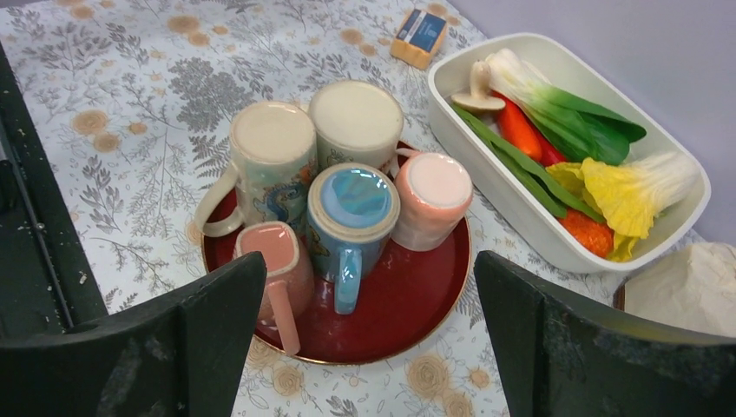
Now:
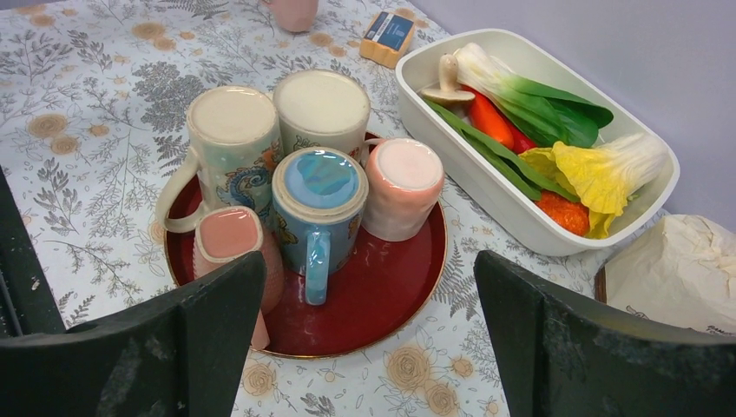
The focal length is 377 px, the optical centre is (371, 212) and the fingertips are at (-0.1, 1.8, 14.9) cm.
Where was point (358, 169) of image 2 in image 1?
[391, 188]
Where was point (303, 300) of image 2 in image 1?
[330, 307]
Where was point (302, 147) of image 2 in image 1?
[336, 160]
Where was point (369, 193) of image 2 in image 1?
[400, 211]
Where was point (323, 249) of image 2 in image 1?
[354, 266]
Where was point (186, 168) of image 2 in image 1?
[226, 180]
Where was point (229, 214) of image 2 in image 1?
[268, 229]
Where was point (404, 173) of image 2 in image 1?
[434, 190]
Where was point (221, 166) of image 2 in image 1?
[260, 181]
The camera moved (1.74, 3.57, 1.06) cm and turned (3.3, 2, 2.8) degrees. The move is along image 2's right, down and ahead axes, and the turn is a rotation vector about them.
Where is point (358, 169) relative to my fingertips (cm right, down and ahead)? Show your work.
Match in image 1: (391, 188)
Lens distortion: small
With the camera's turn undone = (391, 188) rotated by (-3.3, -2, -2.8) degrees = (377, 209)
Disparity in y = 209 − 169 = 40 px
Pixels from centre = 209 − 212 = -3 px
Depth = (focal length × move down − pixels from centre × move ahead) / disparity = (377 × 3.57 − (-3) × 1.06) / 40 = (1345.89 − (-3.18)) / 40 = 1349.07 / 40 = 33.7 cm
Right of the camera = (x − centre x) × depth / focal length = (358 − 371) × 33.7 / 377 = -1.2 cm
Down from the camera = (y − centre y) × depth / focal length = (169 − 212) × 33.7 / 377 = -3.8 cm
Offset = (right, down, depth) − fingertips = (-1.2, -3.8, 33.7) − (-0.1, 1.8, 14.9) = (-1.1, -5.6, 18.8) cm
Would the fingertips close on that exact spot? no
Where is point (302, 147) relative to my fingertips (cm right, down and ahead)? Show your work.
Match in image 1: (336, 160)
Lens distortion: small
With the camera's turn undone = (336, 160) rotated by (-3.3, -2, -2.8) degrees = (321, 184)
Disparity in y = 184 − 147 = 37 px
Pixels from centre = 184 − 212 = -28 px
Depth = (focal length × move down − pixels from centre × move ahead) / disparity = (377 × 3.57 − (-28) × 1.06) / 37 = (1345.89 − (-29.68)) / 37 = 1375.57 / 37 = 37.2 cm
Right of the camera = (x − centre x) × depth / focal length = (302 − 371) × 37.2 / 377 = -6.8 cm
Down from the camera = (y − centre y) × depth / focal length = (147 − 212) × 37.2 / 377 = -6.4 cm
Offset = (right, down, depth) − fingertips = (-6.8, -6.4, 37.2) − (-0.1, 1.8, 14.9) = (-6.7, -8.2, 22.3) cm
Would the fingertips close on that exact spot? no
